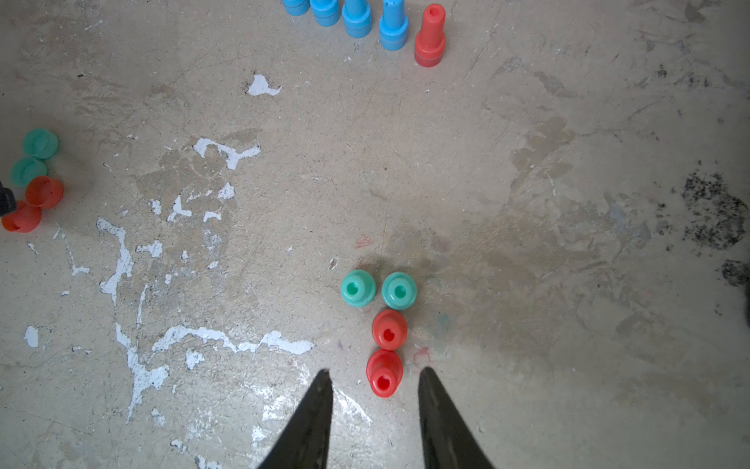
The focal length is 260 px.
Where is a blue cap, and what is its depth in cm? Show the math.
Position in the image: (394, 22)
Opposite edges: (379, 25), (408, 25)
Apparent size = 408 - 379 = 29 px
Physical size ≈ 2.5 cm
Distance from the camera = focal length · physical size / apparent size = 260 · 2.5 / 29 = 22.4 cm
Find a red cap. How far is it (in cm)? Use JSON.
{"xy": [431, 38], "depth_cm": 21.6}
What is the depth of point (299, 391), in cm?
19.8
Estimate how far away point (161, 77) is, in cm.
25.3
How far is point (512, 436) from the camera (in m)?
0.185
